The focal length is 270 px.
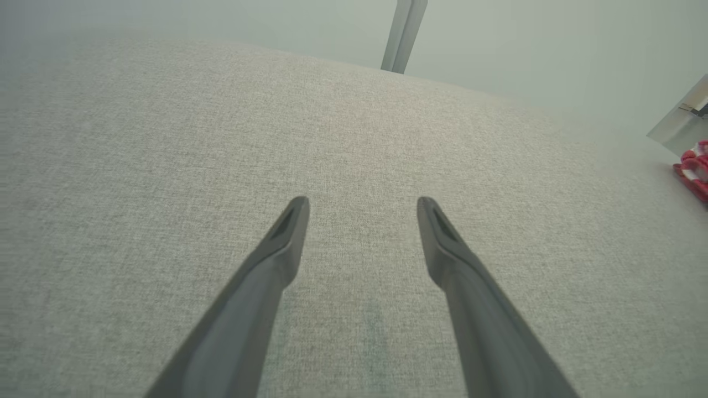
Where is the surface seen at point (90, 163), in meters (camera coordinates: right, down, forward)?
(-0.173, -0.016, 0.168)

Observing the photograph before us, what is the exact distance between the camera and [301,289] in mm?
145

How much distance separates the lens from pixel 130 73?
0.829ft

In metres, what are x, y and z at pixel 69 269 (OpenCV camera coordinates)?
(-0.142, 0.041, 0.126)

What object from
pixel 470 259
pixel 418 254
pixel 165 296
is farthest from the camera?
pixel 418 254

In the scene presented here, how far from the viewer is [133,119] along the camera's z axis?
20.5 centimetres

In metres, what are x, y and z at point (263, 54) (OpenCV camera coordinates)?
(-0.119, -0.177, 0.349)

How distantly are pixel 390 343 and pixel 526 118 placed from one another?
0.372 metres

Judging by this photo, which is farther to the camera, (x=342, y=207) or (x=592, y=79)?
(x=592, y=79)

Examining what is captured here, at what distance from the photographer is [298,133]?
229mm

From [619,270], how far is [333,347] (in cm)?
22.8

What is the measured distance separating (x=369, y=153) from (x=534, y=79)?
0.798 m

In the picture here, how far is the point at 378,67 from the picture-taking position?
70.8 centimetres

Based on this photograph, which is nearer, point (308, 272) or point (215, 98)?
point (308, 272)

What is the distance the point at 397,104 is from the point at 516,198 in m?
0.160

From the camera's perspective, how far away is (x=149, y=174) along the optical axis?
171mm

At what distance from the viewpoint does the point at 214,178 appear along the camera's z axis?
0.591 feet

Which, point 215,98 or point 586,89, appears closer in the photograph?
point 215,98

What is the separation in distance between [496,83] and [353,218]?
2.611 feet

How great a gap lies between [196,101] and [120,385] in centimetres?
21.2

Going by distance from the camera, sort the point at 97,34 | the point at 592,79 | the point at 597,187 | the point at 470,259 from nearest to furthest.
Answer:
the point at 470,259 < the point at 597,187 < the point at 97,34 < the point at 592,79

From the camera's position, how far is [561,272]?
18.7 cm

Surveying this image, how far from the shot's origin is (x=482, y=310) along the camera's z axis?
0.064 metres
